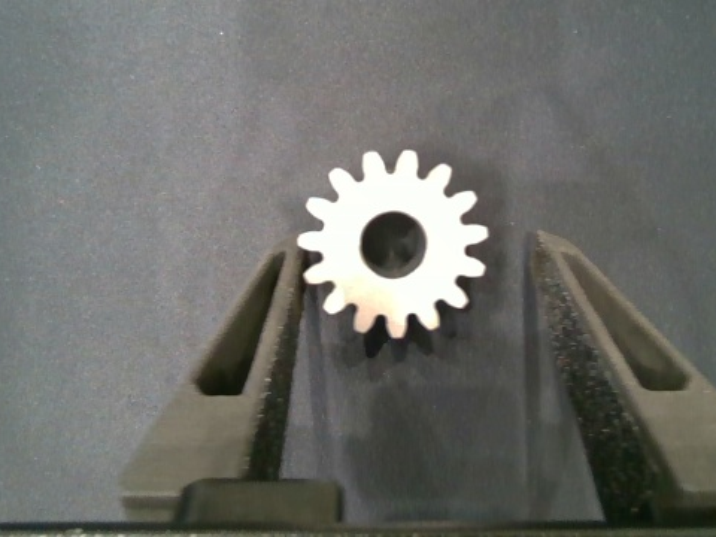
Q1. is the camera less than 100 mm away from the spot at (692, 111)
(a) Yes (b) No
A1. (b)

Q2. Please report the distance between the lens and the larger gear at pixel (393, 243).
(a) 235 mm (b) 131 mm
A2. (b)

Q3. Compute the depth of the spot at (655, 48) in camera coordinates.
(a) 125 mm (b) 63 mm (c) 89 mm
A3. (a)

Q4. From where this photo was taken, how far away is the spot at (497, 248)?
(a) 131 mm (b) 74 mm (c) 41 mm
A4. (a)

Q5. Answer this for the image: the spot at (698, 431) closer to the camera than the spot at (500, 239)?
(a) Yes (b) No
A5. (a)

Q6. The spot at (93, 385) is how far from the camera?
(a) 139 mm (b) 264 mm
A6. (a)

